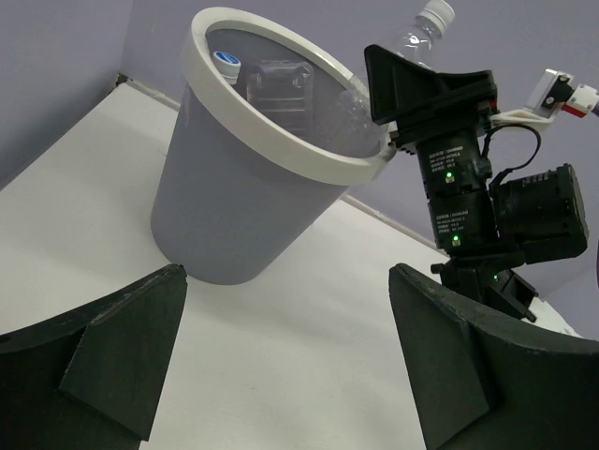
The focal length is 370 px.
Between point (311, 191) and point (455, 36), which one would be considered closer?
point (311, 191)

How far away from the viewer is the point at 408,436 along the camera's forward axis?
0.517 meters

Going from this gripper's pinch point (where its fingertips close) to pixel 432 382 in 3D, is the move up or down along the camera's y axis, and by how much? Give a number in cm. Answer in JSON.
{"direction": "down", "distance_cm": 2.7}

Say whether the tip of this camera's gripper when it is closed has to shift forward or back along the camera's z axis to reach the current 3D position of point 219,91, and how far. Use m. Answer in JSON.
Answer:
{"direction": "forward", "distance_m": 0.156}

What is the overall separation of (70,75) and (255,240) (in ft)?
1.242

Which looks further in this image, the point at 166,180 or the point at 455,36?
the point at 455,36

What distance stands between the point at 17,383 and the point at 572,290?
3.874ft

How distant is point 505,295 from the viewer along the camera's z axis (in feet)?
1.041

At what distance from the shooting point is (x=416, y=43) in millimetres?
356

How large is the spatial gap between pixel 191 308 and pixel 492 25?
2.085 ft

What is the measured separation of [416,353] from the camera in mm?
119

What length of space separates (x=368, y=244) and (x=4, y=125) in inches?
23.99

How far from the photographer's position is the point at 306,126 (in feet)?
1.671

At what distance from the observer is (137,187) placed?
0.537m

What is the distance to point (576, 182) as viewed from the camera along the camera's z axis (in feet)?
0.952

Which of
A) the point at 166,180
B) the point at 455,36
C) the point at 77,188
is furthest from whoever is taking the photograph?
the point at 455,36

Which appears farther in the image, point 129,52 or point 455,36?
point 129,52

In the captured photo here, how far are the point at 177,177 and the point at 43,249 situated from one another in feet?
0.577

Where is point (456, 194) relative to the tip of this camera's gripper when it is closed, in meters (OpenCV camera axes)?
(0.144, -0.048, 0.177)

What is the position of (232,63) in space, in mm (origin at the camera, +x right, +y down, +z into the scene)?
(-66, -157, 344)

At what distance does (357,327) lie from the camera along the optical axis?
0.596 m

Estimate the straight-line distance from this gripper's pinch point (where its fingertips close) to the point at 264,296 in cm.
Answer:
40.0

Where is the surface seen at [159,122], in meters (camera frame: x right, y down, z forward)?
(-0.256, -0.194, 0.654)

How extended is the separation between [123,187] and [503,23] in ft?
2.113

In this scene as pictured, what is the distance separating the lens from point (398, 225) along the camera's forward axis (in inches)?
34.88

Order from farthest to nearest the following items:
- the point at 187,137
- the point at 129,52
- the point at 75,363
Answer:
the point at 129,52 → the point at 187,137 → the point at 75,363

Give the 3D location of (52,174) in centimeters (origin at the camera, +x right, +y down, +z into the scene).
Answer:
(-32.9, -7.3, 47.8)
